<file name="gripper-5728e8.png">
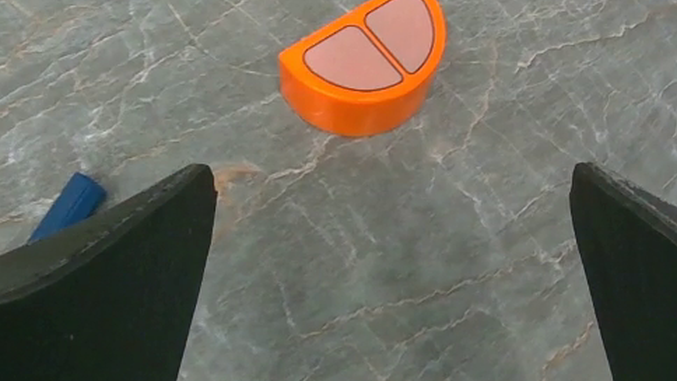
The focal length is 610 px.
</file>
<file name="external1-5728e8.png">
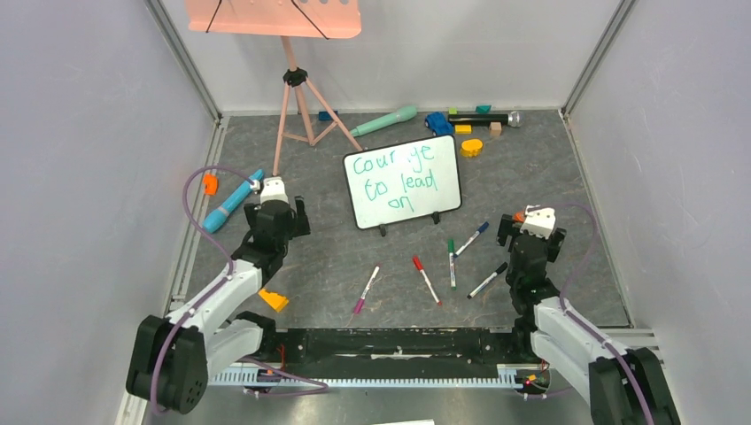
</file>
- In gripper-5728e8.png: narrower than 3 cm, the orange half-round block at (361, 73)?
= No
